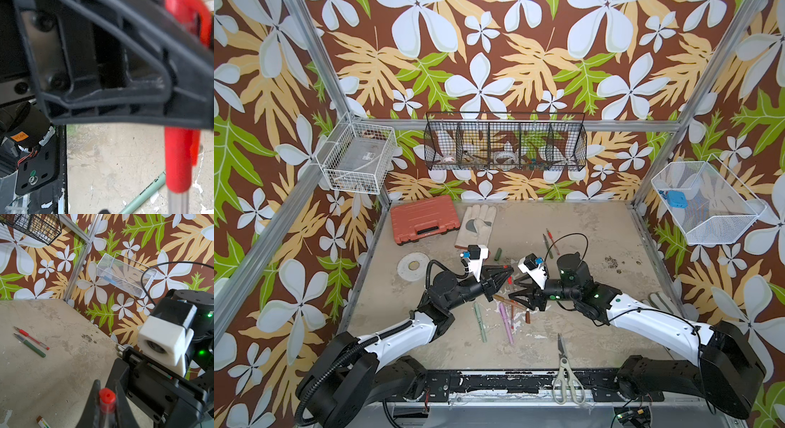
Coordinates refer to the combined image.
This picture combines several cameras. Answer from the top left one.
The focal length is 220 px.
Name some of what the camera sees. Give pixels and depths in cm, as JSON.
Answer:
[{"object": "pale green pen", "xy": [142, 198], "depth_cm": 28.3}]

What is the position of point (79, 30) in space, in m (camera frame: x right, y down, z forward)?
(-0.009, -0.027, 0.085)

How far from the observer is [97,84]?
3.79 inches

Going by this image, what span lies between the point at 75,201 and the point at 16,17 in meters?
0.302

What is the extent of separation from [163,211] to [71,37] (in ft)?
0.816

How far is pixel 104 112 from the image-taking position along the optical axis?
0.266 ft

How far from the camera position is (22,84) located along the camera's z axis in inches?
4.41

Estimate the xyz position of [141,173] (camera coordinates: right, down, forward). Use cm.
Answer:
(5.1, 8.9, 31.3)

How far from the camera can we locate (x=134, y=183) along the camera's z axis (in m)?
0.311

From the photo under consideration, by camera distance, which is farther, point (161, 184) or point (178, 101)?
point (161, 184)

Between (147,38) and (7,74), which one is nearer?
(147,38)

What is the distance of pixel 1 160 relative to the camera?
18.20 inches

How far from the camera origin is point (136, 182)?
30.9cm

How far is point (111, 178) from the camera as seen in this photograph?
334 mm

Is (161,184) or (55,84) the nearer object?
(55,84)

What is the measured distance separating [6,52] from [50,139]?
13.76 inches

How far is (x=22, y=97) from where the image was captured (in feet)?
0.376
